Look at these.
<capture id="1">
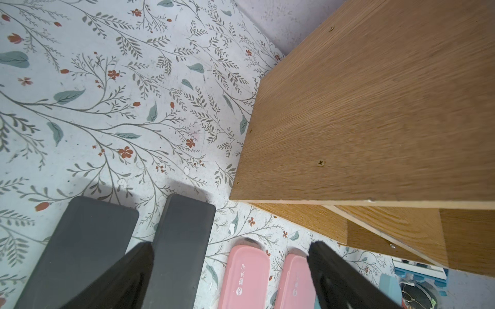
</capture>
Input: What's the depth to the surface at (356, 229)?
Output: It's roughly 388 millimetres from the lens.
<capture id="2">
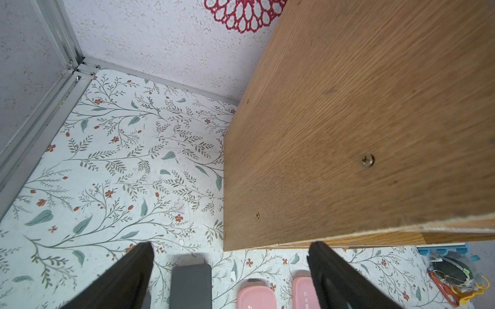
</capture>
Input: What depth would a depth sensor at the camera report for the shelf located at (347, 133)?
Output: Depth: 117 millimetres.
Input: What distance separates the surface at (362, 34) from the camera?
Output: Roughly 117 millimetres from the viewpoint.
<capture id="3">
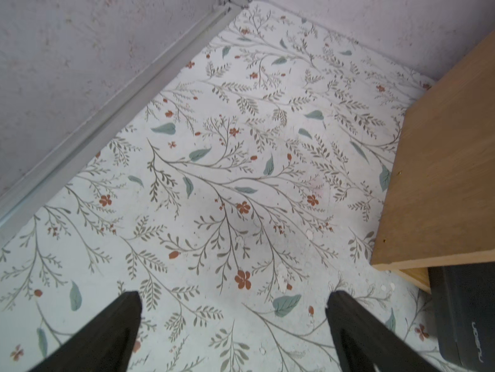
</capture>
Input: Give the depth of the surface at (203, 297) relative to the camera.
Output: I'd estimate 210 millimetres.
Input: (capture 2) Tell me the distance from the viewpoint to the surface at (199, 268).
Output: 296 millimetres from the camera.
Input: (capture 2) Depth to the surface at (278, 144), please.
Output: 203 millimetres from the camera.
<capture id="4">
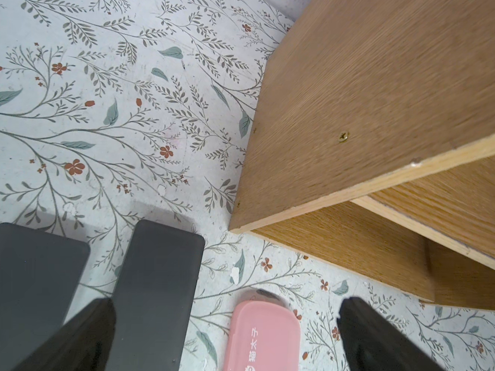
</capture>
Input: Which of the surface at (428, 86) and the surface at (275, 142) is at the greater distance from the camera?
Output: The farther one is the surface at (275, 142).
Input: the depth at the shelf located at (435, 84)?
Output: Maybe 110 millimetres.
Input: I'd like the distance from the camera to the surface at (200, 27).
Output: Close to 341 millimetres.
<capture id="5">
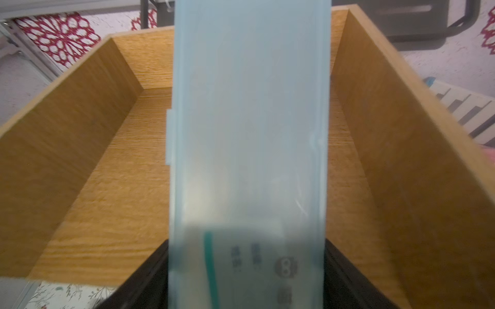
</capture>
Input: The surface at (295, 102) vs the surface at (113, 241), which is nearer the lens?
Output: The surface at (295, 102) sits closer.
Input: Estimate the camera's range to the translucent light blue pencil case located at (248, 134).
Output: It's roughly 79 millimetres from the lens.
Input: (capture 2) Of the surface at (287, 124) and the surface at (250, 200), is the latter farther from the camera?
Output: Yes.
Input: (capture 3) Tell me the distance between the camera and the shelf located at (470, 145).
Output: About 197 millimetres.
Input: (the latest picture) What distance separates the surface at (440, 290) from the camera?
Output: Close to 94 millimetres.
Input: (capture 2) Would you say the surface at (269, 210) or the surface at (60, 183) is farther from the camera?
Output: My answer is the surface at (60, 183).
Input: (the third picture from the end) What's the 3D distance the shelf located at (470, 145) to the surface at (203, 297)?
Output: Best guess: 285 millimetres.
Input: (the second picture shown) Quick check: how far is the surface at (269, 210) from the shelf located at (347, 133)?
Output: That's roughly 119 millimetres.
